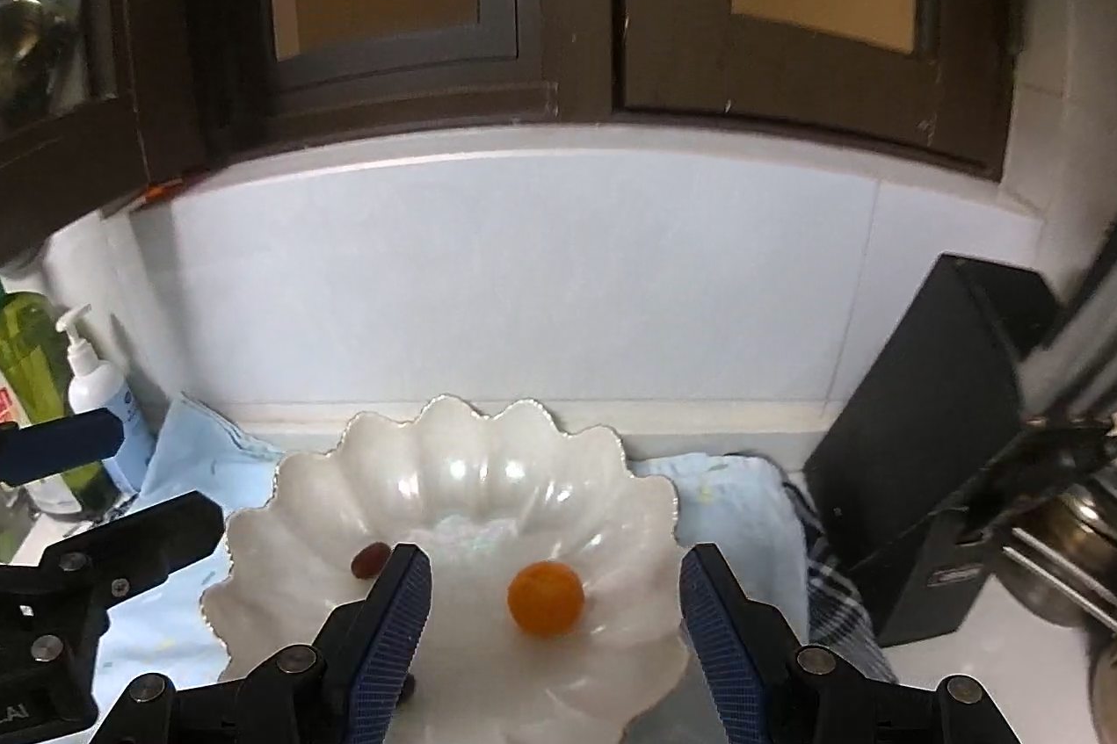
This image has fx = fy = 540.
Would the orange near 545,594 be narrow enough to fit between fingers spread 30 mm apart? No
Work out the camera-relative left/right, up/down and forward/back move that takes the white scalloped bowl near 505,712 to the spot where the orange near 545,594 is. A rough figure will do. Right 21 mm / up 61 mm / forward 30 mm
